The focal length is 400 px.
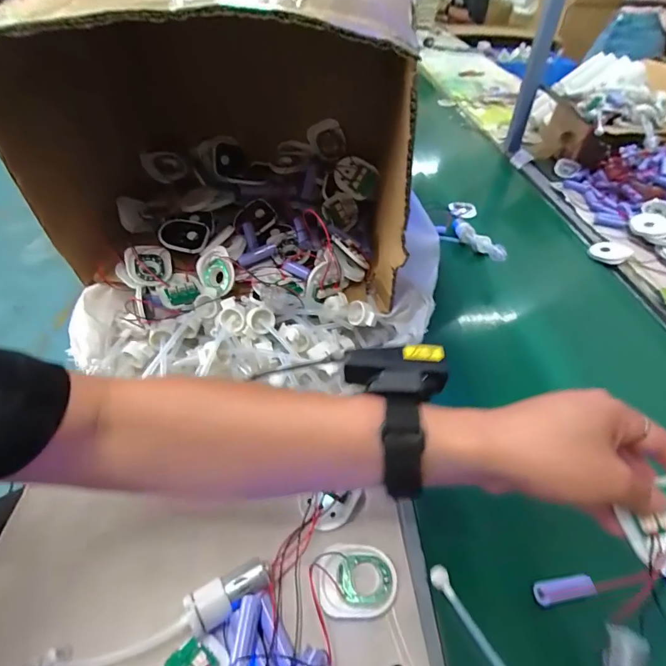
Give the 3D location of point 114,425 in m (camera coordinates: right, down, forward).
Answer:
(-0.135, 0.057, 0.249)

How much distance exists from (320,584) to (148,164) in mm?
563

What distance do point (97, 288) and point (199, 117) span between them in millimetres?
284

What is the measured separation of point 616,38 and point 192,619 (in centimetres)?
266.2

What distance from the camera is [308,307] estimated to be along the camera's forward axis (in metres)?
0.44

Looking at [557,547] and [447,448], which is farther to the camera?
[557,547]

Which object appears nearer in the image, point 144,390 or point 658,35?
point 144,390

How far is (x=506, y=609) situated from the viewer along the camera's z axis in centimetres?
33.9

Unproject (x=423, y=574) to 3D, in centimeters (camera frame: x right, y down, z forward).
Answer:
(7.0, 18.8, 31.6)

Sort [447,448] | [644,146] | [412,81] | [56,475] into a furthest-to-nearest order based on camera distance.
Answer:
[644,146]
[412,81]
[56,475]
[447,448]

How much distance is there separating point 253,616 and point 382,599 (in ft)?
0.30

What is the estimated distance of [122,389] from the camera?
0.854 feet

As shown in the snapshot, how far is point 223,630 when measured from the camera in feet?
0.94

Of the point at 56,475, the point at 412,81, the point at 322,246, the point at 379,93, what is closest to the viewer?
the point at 56,475

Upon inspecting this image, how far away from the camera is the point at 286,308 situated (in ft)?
1.43

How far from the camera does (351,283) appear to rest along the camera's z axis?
0.50m

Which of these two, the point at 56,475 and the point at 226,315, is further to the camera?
the point at 226,315

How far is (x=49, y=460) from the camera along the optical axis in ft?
0.80

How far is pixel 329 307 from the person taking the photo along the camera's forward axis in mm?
450

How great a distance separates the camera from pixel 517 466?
0.22 meters

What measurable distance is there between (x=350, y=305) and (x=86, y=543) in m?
0.32

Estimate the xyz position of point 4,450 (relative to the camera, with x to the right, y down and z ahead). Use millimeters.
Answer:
(-174, 62, 215)

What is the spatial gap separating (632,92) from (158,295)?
1091mm
